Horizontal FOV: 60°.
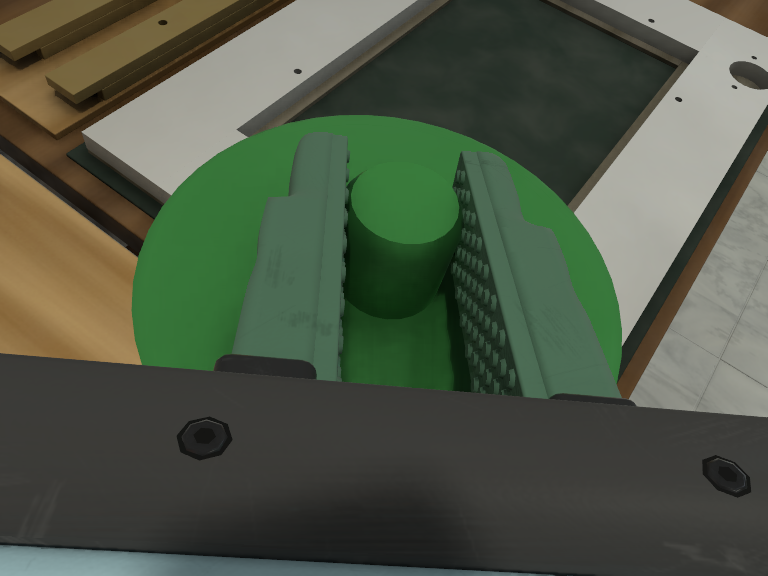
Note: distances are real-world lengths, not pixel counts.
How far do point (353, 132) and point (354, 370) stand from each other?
0.072 meters

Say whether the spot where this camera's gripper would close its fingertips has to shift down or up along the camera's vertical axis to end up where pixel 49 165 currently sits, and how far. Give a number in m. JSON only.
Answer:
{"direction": "up", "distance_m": 0.054}

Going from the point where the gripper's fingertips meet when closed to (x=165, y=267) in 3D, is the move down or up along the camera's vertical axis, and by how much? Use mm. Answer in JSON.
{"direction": "down", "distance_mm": 20}

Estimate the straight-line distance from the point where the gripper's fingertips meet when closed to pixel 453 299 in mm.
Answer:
30

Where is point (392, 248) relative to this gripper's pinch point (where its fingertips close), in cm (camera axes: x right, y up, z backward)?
(-0.2, -1.7, 2.4)

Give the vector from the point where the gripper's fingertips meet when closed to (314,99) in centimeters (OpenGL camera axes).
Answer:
(-5.3, 11.2, -32.6)

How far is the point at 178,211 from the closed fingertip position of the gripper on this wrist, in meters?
0.053

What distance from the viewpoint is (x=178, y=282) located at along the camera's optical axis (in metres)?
0.145

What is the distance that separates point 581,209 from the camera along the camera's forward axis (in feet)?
1.401

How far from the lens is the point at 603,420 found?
0.225 ft

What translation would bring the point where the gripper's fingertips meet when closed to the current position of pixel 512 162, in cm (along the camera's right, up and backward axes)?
(3.2, 1.0, -3.0)

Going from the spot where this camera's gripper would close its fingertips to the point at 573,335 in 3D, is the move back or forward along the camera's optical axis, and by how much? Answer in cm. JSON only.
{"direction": "back", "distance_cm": 5.2}

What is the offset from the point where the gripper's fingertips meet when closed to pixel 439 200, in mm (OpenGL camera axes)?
(8, -7, 17)

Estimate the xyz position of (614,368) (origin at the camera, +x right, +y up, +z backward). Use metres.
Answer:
(0.052, -0.018, -0.149)

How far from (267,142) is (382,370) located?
7.1 centimetres

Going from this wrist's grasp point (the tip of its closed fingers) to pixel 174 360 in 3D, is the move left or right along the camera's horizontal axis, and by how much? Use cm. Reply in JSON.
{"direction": "left", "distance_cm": 4.6}

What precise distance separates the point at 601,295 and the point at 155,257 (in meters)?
0.105

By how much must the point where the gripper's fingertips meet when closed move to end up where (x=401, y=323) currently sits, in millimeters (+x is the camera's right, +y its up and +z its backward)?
(1, -32, 4)

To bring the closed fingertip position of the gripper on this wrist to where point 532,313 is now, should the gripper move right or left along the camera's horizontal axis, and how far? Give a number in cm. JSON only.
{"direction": "right", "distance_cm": 2.0}

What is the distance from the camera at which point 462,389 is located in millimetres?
140
